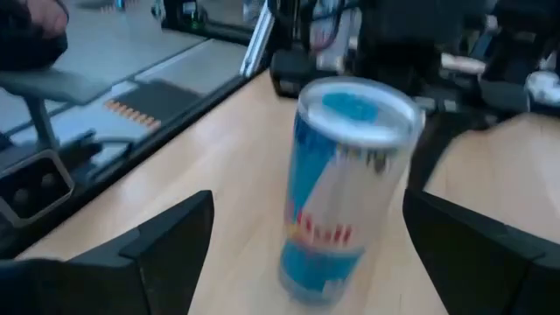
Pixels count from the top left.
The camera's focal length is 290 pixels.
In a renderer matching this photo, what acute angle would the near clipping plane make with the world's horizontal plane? 50°
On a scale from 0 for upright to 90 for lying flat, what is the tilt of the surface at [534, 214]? 90°
